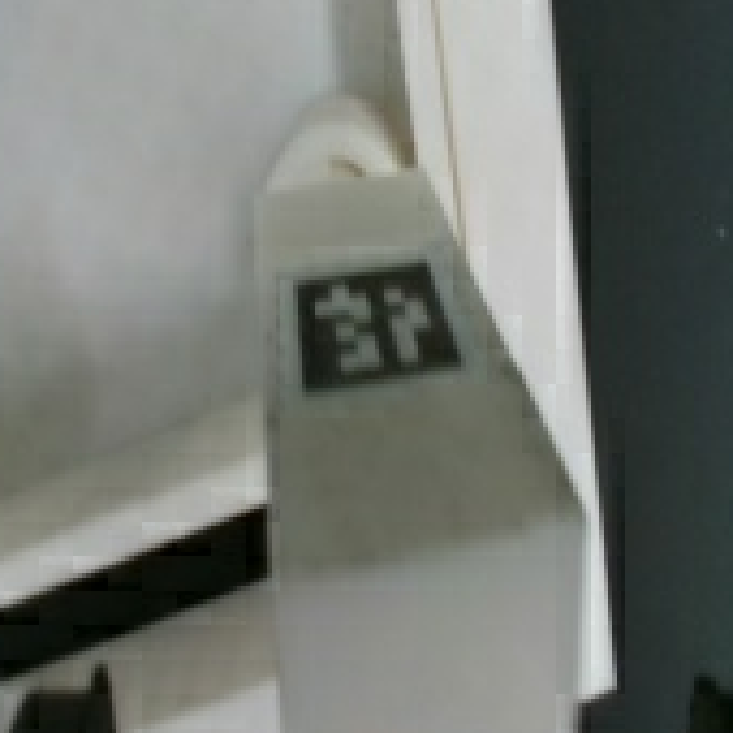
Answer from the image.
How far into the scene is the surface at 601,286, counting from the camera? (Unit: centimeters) 17.0 cm
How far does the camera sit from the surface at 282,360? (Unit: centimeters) 8.7 cm
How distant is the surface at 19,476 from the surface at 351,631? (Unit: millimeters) 145 mm
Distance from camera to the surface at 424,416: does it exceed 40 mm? yep
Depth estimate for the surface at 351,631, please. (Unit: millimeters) 65 mm
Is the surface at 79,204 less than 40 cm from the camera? yep
